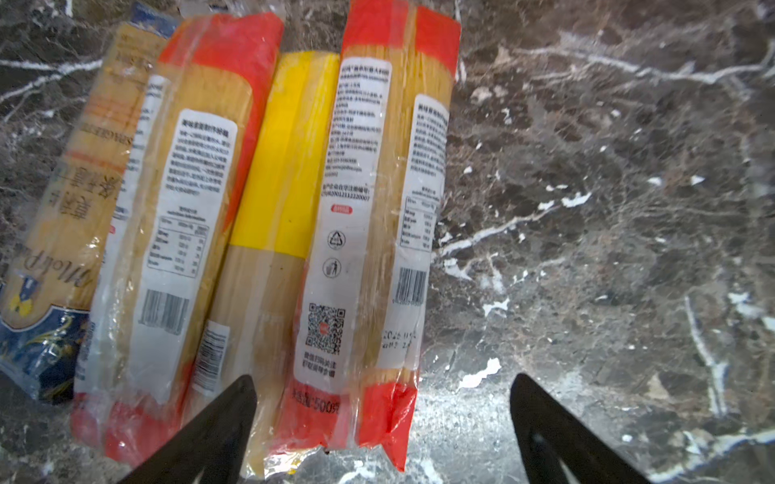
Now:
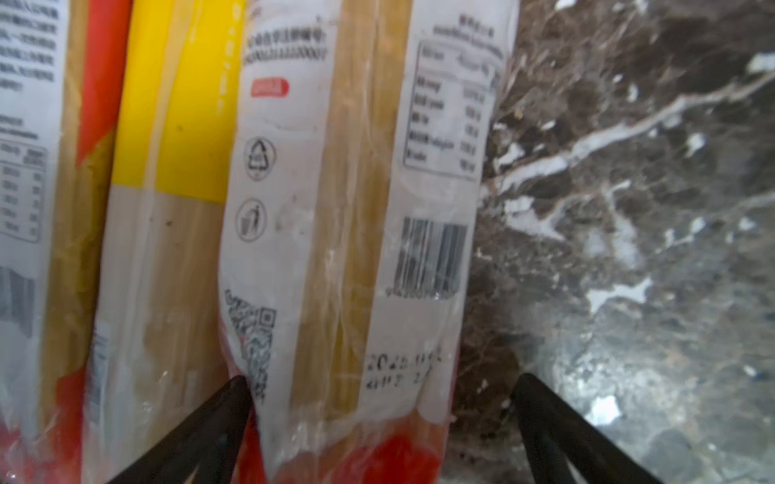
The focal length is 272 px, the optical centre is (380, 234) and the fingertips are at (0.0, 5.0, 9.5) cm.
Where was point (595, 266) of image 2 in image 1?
[485, 293]
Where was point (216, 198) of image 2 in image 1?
[302, 255]
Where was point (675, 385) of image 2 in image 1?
[522, 349]
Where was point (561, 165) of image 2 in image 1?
[468, 244]
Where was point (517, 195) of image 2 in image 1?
[450, 257]
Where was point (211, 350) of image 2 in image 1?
[291, 339]
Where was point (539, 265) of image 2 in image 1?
[461, 292]
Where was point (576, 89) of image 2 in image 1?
[473, 209]
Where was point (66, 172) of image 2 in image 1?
[215, 239]
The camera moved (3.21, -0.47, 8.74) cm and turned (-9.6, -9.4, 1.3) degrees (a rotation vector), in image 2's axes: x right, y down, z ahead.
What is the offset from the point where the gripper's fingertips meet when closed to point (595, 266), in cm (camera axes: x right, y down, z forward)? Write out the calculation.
Same point in image 1: (485, 293)
Lens distortion: small
Corrected for the turn = (485, 293) rotated by (9.6, 9.4, -1.3) degrees = (538, 246)
Disparity in x = 538 - 595 = -57 px
Pixels from centre = 538 - 380 = 158 px
Depth = (focal length × move right - pixels from centre × move ahead) / disparity = (272 × 3.21 - 158 × 8.74) / (-57) = (873.12 - 1380.92) / (-57) = -507.8 / (-57) = 8.9 cm
Right of the camera = (x - centre x) × depth / focal length = (595 - 380) × 8.9 / 272 = 7.0 cm
Down from the camera = (y - centre y) × depth / focal length = (266 - 234) × 8.9 / 272 = 1.0 cm
From the fingertips = (right, down, depth) - fingertips = (7.0, 1.0, 8.9) - (0.0, 5.0, 9.5) = (7.0, -4.0, -0.6) cm
Between the fingers? no
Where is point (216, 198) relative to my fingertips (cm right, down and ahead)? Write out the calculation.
Same point in image 1: (302, 255)
Lens distortion: small
Corrected for the turn = (302, 255) rotated by (9.6, 9.4, -1.3) degrees = (349, 210)
Disparity in x = 349 - 216 = 133 px
Pixels from centre = 349 - 380 = -31 px
Depth = (focal length × move right - pixels from centre × move ahead) / disparity = (272 × 3.21 - (-31) × 8.74) / 133 = (873.12 - (-270.94)) / 133 = 1144.06 / 133 = 8.6 cm
Right of the camera = (x - centre x) × depth / focal length = (216 - 380) × 8.6 / 272 = -5.2 cm
Down from the camera = (y - centre y) × depth / focal length = (198 - 234) × 8.6 / 272 = -1.1 cm
From the fingertips = (right, down, depth) - fingertips = (-5.2, -1.1, 8.6) - (0.0, 5.0, 9.5) = (-5.2, -6.1, -0.9) cm
Between the fingers? no
